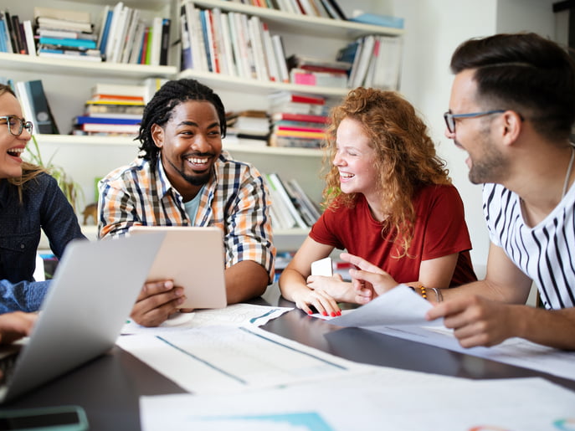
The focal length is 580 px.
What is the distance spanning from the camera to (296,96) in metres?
3.11

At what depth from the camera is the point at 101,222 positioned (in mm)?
1727

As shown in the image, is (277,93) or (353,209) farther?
(277,93)

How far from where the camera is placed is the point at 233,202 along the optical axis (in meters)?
1.87

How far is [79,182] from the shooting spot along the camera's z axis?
2879 mm

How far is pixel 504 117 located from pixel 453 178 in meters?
1.97

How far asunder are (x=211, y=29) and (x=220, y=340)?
2.19 m

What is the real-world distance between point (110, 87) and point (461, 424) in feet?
8.23

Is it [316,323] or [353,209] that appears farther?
[353,209]

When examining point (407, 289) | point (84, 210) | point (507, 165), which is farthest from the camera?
point (84, 210)

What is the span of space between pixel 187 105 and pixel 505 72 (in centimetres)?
108

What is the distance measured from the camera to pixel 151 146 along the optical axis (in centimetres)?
202

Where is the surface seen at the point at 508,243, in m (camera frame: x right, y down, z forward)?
(0.49, 0.06, 1.29)

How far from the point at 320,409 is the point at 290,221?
2396 millimetres

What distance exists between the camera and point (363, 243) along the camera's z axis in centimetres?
179

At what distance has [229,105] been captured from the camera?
10.5 ft

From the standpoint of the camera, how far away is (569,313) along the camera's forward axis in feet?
3.31

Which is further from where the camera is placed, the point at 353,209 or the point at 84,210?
the point at 84,210

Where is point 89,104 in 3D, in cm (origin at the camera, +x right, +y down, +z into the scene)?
(-94, -53, 277)

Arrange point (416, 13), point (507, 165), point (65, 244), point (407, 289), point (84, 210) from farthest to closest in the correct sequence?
1. point (416, 13)
2. point (84, 210)
3. point (65, 244)
4. point (507, 165)
5. point (407, 289)

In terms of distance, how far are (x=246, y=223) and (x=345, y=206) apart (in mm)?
314

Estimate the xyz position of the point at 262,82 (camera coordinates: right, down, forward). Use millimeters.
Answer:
(-129, -686, 2995)

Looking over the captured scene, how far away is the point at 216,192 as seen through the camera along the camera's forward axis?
1.87m
